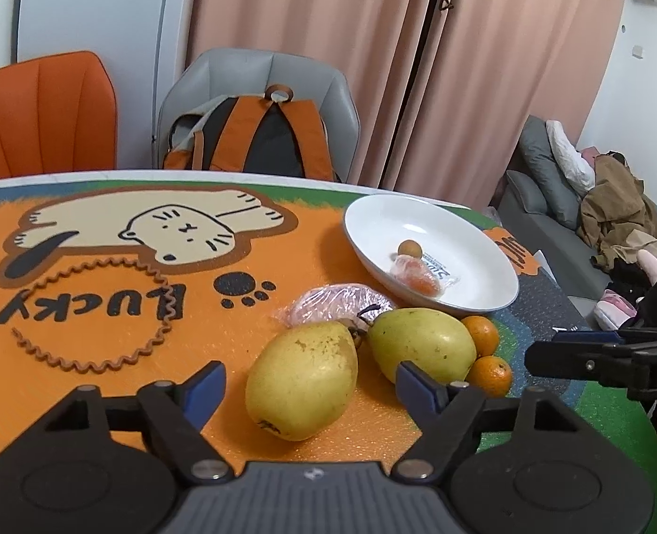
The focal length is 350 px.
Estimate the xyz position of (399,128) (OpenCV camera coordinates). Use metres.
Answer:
(0.359, -0.696, 1.640)

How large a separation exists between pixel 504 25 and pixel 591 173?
39.93 inches

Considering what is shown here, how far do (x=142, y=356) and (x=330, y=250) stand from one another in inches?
8.76

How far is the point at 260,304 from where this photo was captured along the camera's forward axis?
0.949 feet

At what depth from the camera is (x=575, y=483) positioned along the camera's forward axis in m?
0.044

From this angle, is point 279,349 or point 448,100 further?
point 448,100

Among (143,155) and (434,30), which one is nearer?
(143,155)

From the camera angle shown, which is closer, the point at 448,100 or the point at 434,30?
the point at 434,30

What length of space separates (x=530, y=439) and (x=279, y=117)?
0.771 m

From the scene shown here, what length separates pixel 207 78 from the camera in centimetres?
71.8

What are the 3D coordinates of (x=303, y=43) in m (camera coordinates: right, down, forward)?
(-0.094, -0.942, 1.252)

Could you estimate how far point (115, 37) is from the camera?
0.690 meters

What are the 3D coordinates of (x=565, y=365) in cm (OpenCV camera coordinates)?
(12.4, 4.9, 14.5)

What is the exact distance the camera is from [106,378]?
19.4 centimetres

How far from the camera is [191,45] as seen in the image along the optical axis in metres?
1.134

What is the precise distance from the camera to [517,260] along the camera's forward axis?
1.589 ft

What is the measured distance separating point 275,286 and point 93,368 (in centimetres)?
17.2

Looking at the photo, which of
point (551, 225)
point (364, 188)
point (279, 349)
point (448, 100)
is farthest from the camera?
point (551, 225)

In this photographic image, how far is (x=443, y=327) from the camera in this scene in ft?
0.761

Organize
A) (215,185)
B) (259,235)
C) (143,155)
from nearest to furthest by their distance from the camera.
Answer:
(259,235)
(215,185)
(143,155)

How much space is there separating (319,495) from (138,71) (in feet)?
3.582

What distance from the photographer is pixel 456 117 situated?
1.610m

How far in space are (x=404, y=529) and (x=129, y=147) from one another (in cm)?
113.1
